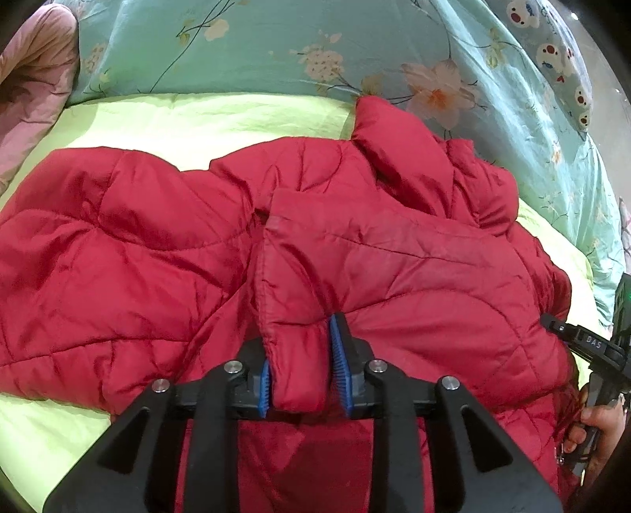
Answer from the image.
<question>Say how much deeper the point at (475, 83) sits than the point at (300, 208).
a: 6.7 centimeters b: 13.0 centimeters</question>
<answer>a</answer>
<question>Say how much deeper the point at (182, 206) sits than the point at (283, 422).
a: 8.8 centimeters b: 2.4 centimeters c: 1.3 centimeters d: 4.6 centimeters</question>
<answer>b</answer>
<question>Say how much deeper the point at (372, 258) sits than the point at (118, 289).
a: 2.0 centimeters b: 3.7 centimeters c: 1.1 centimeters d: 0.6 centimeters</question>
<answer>b</answer>
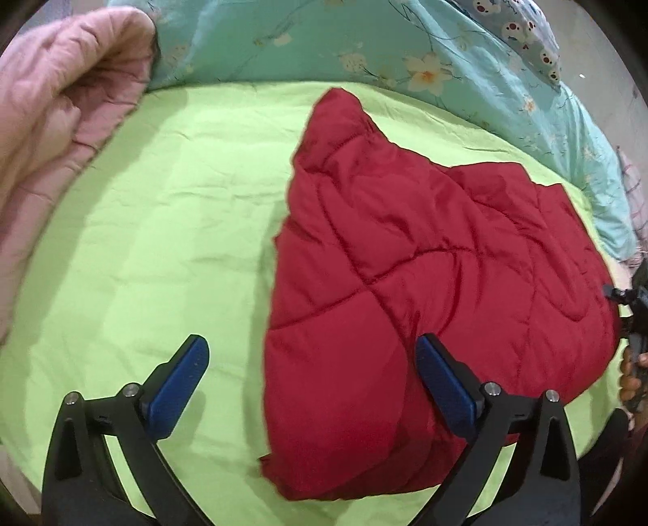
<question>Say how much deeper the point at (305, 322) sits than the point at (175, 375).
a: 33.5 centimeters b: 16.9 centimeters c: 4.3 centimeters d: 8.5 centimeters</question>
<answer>c</answer>
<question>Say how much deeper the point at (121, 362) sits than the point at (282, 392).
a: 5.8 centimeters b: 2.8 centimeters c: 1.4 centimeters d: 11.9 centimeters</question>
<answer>a</answer>
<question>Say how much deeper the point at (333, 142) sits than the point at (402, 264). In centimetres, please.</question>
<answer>2.3 centimeters.</answer>
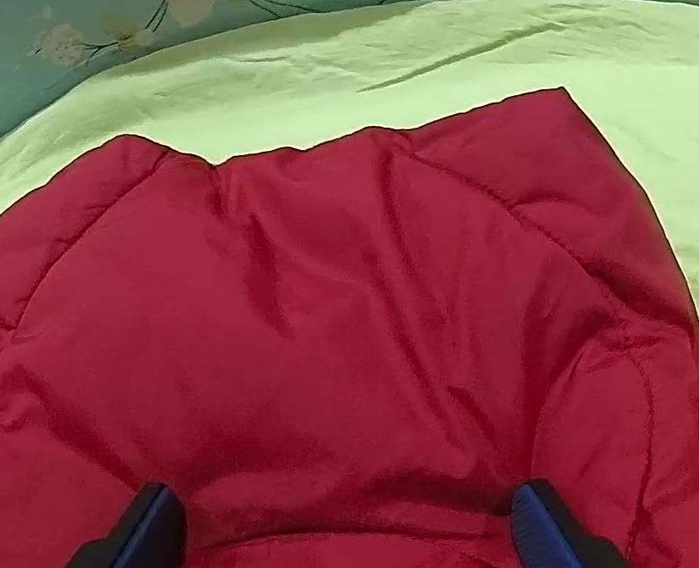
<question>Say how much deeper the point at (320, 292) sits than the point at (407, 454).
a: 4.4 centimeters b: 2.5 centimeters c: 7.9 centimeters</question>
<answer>b</answer>
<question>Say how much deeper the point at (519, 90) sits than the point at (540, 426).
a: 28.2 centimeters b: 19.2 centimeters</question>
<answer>b</answer>
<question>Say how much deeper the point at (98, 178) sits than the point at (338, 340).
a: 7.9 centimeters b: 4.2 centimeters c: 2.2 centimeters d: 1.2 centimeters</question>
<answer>b</answer>
